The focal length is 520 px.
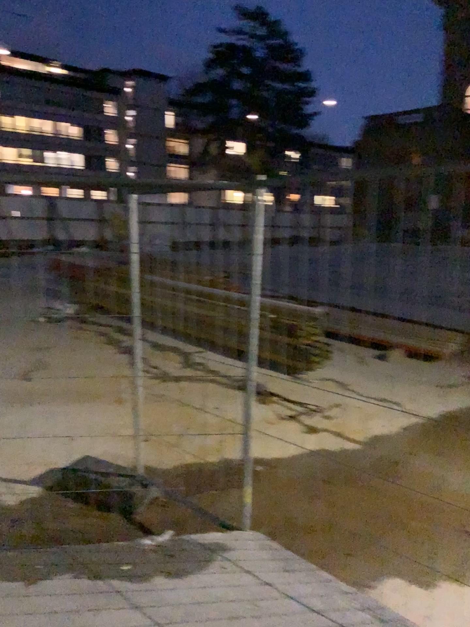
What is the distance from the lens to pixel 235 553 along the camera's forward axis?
7.89ft

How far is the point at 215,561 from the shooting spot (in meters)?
2.36

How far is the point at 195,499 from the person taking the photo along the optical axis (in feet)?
11.0

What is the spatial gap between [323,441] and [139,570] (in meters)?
2.24

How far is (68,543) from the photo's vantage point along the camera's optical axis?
260 cm

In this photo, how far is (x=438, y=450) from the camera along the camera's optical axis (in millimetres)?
4129

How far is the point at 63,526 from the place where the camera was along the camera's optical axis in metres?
2.80

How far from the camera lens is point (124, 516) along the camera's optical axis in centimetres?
306

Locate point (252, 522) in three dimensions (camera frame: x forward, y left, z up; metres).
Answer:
(3.13, -0.11, -1.29)

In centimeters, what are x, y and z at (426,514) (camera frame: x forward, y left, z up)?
(322, -119, -129)

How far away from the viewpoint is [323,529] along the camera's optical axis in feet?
9.93

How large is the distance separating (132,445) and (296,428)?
1375mm

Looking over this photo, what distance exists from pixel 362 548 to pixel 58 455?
7.34 ft

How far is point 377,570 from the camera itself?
8.77 feet

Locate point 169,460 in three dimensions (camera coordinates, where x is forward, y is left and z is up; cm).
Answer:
(384, 48, -114)
